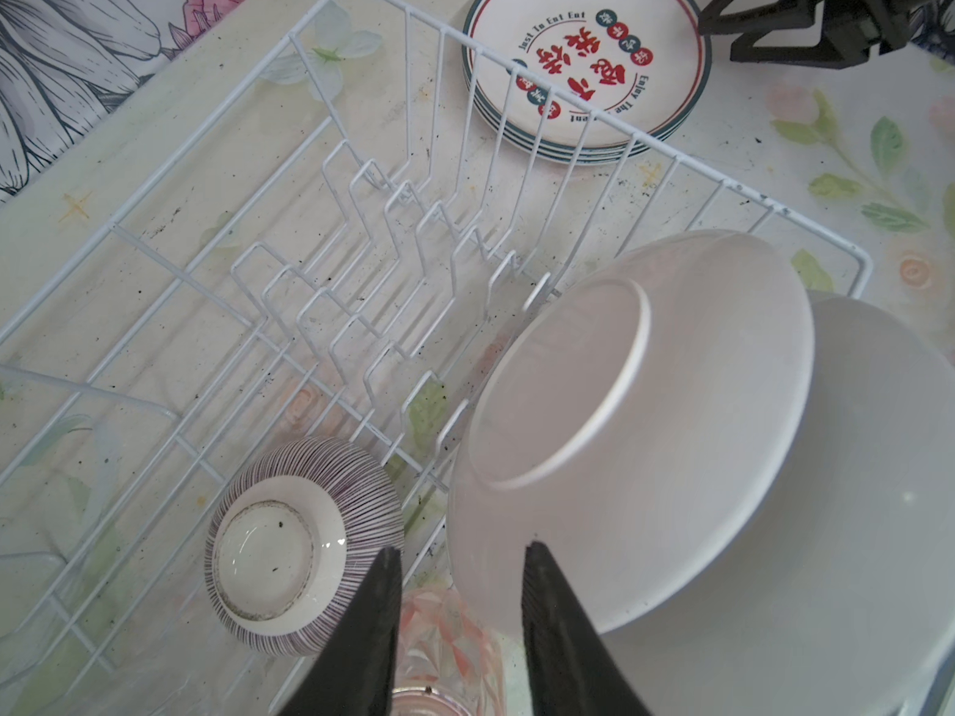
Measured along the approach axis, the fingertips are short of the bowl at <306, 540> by seventy-nine millimetres.
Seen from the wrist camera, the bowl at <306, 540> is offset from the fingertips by seventy-six millimetres left.
